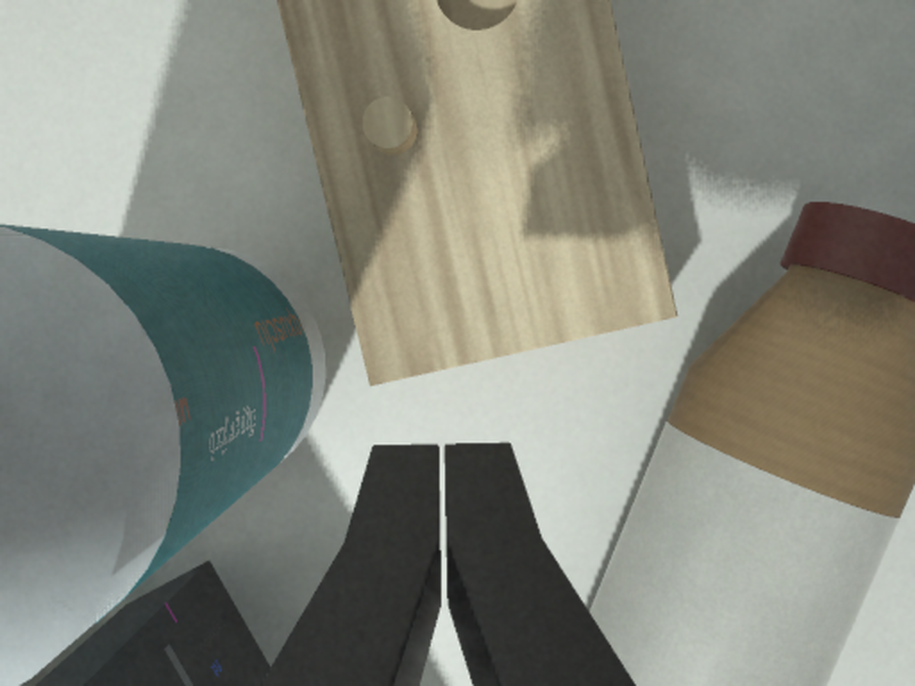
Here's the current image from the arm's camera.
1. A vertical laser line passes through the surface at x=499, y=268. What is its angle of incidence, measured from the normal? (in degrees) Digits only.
0
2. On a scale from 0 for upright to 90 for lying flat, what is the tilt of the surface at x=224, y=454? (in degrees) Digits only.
0
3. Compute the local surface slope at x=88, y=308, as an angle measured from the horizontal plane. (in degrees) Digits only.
90
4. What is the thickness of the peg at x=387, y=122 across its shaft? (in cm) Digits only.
1.0
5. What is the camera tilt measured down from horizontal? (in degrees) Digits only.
85
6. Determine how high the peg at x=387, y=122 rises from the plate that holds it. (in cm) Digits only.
0.9
